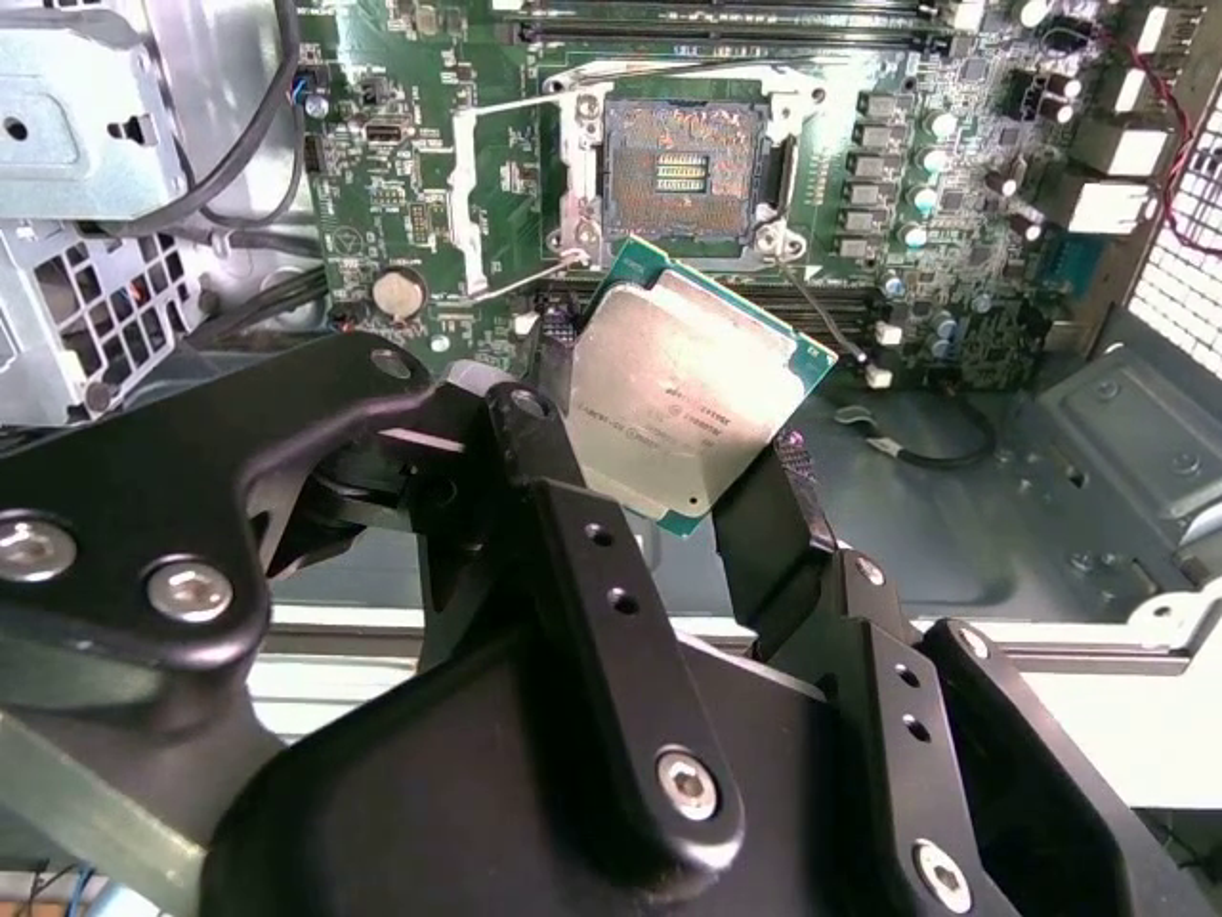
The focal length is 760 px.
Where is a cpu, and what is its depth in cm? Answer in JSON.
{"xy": [688, 392], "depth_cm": 14.3}
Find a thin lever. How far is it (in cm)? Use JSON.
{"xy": [518, 277], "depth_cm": 31.0}
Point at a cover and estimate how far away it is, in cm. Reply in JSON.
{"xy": [463, 174], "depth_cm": 23.6}
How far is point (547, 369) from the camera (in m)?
0.138
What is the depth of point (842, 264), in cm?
30.4
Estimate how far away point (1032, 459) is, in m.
0.281
